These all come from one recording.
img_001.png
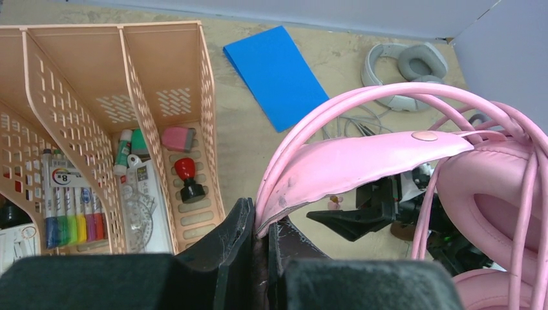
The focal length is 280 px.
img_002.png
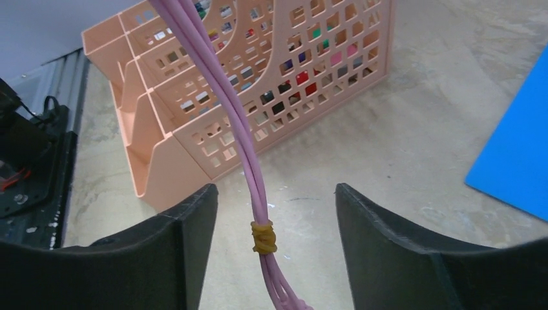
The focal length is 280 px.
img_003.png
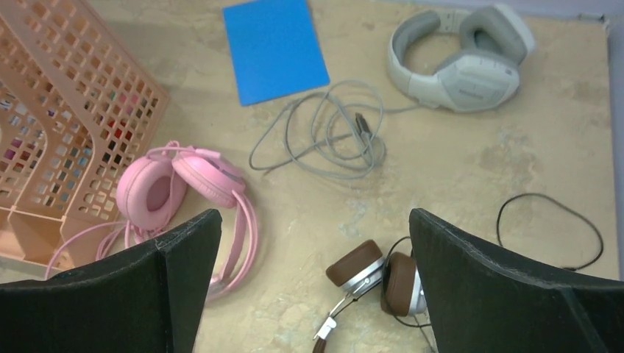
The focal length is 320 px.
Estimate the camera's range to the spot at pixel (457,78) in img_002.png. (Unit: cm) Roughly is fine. About 32 cm
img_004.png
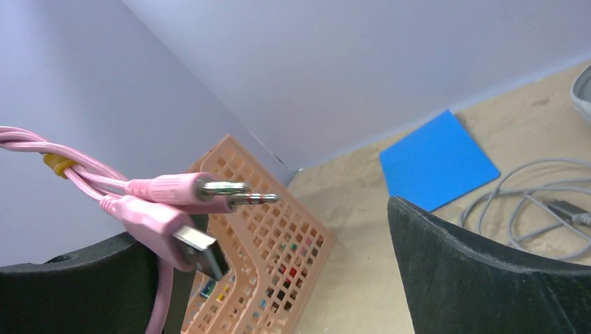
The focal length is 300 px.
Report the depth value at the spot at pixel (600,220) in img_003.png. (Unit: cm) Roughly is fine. About 43 cm
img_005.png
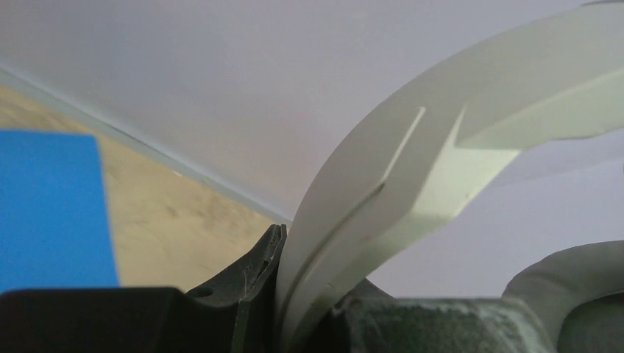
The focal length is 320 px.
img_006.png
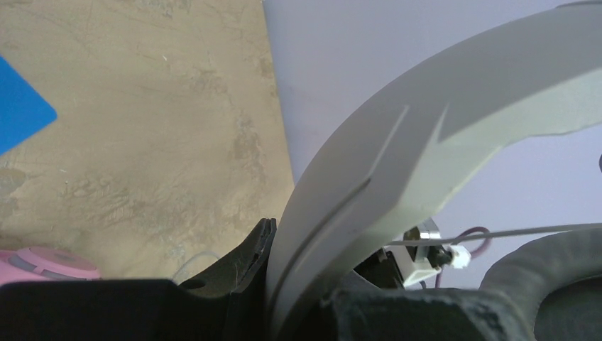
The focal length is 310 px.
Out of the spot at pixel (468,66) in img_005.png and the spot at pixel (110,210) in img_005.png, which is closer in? The spot at pixel (468,66) in img_005.png
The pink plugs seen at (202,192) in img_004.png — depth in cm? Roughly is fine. About 9 cm
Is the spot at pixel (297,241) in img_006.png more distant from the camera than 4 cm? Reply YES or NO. YES
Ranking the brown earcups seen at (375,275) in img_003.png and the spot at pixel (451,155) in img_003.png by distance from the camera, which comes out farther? The spot at pixel (451,155) in img_003.png
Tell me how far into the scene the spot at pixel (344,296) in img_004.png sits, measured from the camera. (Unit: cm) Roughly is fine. About 45 cm
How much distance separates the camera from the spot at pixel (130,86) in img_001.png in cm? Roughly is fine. About 27 cm
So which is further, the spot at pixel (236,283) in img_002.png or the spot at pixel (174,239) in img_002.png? The spot at pixel (236,283) in img_002.png
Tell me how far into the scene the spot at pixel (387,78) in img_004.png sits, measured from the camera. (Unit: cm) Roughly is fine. About 65 cm
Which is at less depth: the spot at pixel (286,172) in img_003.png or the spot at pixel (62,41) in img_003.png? The spot at pixel (62,41) in img_003.png
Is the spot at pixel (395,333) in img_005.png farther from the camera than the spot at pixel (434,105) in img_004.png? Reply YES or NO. NO
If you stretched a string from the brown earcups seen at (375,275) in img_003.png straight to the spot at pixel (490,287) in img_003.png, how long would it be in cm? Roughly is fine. About 31 cm
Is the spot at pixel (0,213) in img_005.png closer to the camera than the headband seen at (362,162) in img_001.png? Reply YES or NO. NO
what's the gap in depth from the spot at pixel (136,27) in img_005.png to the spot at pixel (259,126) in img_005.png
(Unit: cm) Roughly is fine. About 16 cm
